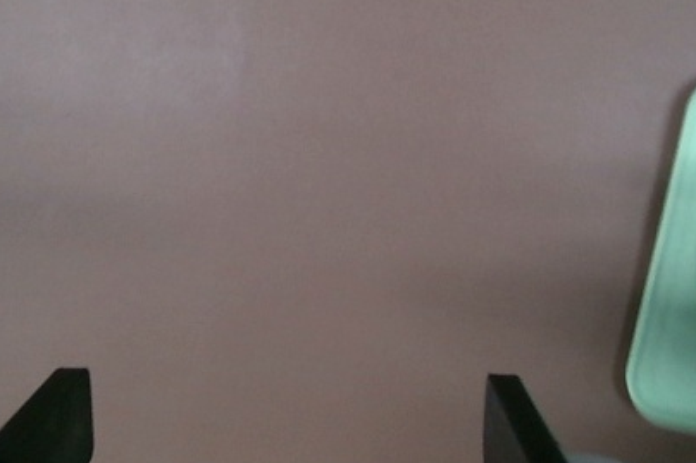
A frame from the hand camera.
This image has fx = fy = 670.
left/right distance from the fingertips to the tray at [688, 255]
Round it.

Right 11 in.

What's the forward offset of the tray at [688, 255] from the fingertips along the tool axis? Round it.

13 in.

